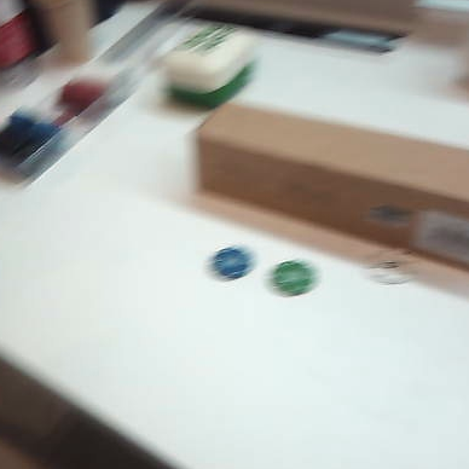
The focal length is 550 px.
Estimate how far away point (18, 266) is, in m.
0.536
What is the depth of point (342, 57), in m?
0.693
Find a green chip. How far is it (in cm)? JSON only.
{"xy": [295, 278], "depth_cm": 46.7}
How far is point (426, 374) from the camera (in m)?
0.390
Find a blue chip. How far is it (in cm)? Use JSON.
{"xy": [233, 261], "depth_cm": 49.2}
